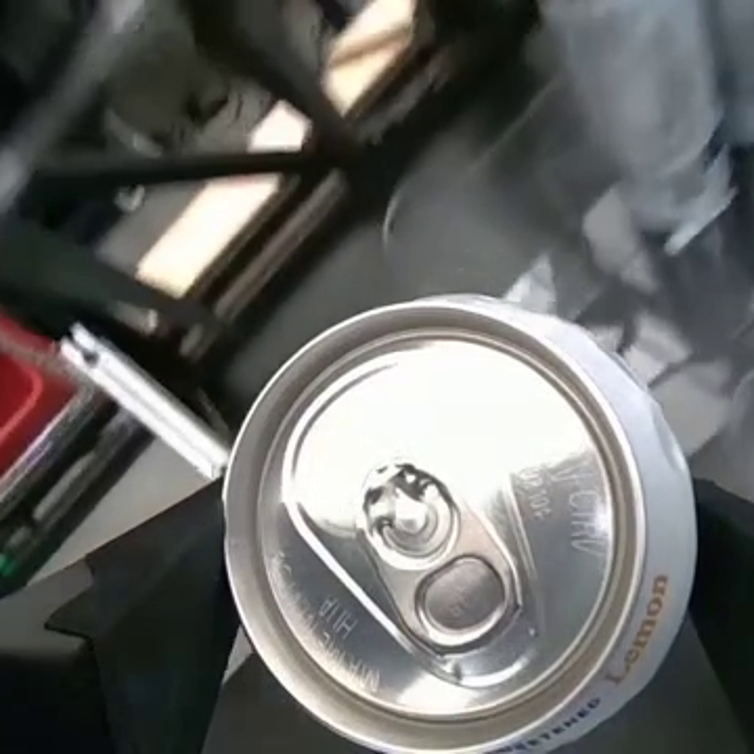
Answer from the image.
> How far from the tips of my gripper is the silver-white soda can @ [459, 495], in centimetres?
2.7
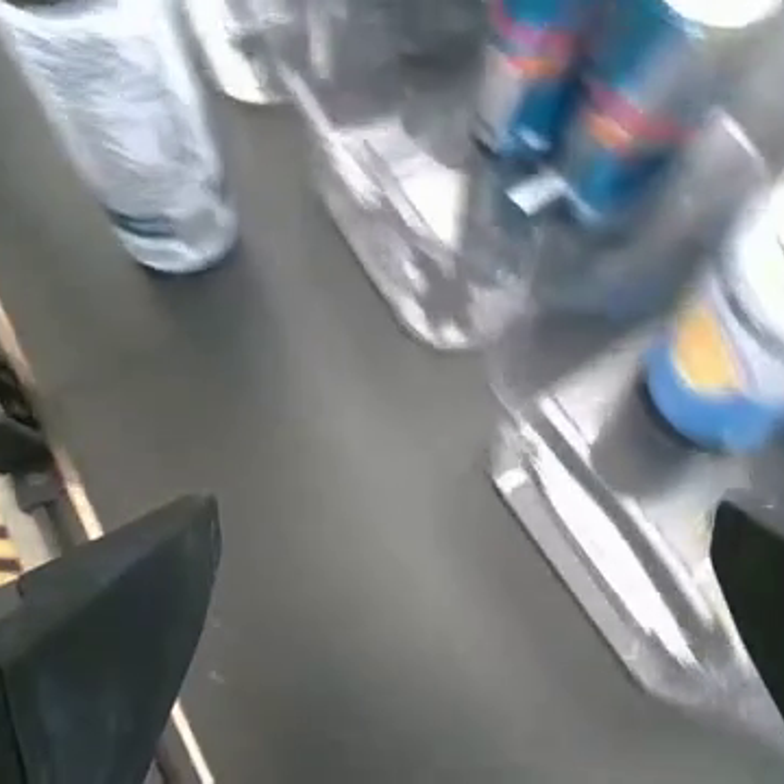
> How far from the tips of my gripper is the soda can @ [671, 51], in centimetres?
23.4
